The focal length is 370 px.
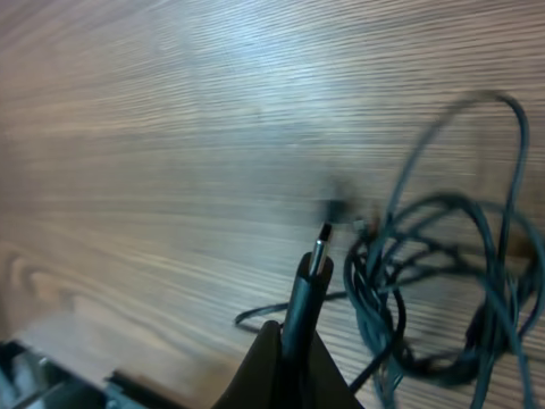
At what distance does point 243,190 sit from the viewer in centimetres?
31.2

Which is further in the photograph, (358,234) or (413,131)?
(358,234)

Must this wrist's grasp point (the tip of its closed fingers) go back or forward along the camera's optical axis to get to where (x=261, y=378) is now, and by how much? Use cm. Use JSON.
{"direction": "back", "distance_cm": 3.1}

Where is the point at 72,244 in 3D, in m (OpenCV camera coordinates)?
(-0.275, 0.056, 0.519)

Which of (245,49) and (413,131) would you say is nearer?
(413,131)

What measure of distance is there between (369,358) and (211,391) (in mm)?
227

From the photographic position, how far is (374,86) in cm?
22.6

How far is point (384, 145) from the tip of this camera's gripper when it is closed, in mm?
170

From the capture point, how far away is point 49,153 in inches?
18.90

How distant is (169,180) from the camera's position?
36.1 cm

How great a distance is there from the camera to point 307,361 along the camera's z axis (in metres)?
0.070

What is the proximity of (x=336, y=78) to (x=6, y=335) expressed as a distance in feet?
2.925

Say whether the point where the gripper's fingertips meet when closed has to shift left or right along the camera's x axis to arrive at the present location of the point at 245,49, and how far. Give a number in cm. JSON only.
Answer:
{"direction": "left", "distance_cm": 2.4}

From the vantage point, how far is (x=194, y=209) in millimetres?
354

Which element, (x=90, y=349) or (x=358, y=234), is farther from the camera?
(x=90, y=349)

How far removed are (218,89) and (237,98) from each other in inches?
0.80

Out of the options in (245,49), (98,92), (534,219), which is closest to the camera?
(534,219)

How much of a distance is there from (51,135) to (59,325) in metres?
0.348

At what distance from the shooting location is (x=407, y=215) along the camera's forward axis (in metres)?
0.237

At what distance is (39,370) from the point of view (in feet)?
7.176

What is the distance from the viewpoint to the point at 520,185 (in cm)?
19.6

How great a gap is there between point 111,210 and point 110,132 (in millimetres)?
95

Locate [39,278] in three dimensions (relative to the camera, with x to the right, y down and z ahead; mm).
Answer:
(-385, 123, 624)

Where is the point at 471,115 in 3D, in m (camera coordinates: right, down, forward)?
(0.112, -0.050, 0.200)

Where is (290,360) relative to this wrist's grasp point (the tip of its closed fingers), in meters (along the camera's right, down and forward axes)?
(-0.001, -0.003, -0.019)

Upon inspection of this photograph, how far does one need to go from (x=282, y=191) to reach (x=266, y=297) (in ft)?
0.344

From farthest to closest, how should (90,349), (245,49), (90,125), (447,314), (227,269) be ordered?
1. (90,349)
2. (90,125)
3. (227,269)
4. (245,49)
5. (447,314)
